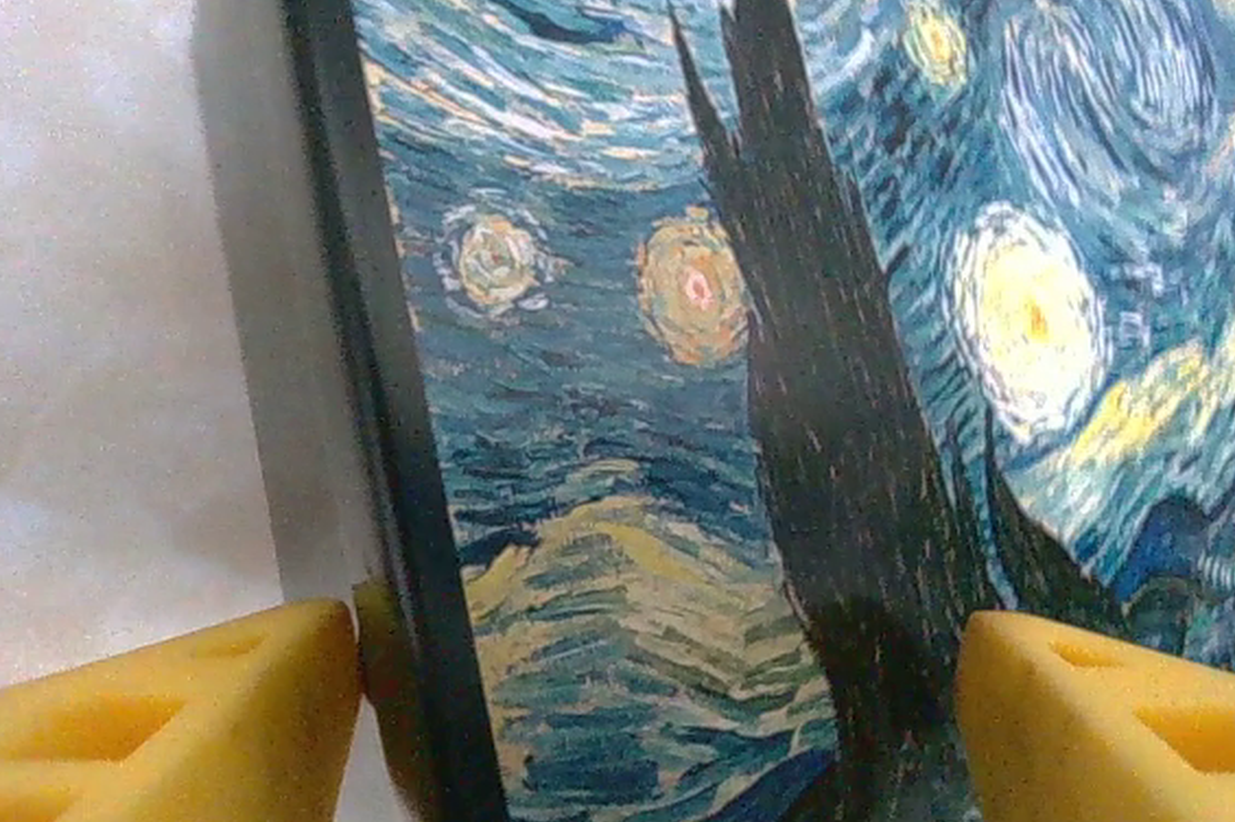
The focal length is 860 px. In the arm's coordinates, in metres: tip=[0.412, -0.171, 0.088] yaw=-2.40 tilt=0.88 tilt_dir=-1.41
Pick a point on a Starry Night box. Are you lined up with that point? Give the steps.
Starry Night box: at (796, 232)
Going straight down, the gripper lands at: (661, 651)
Gap right in the picture ≈ 0.007 m
Gap up in the picture ≈ 0.044 m
Picture right, in the arm's axes = (cos(yaw), sin(yaw)) = (cos(-2.40), sin(-2.40)) = (-0.737, -0.675)
Picture up, in the arm's axes = (-sin(yaw), cos(yaw)) = (0.675, -0.737)
Move = gap right × picture right + gap up × picture up = 0.007 × (-0.737, -0.675) + 0.044 × (0.675, -0.737) = (0.025, -0.037) m
Target = tip + move = (0.412, -0.171) + (0.025, -0.037) = (0.437, -0.208) m
Distance to move = √(0.025² + (-0.037)²) = 0.045 m
Lined up (within 0.02 m)? 0.045 ≥ 0.02, so no
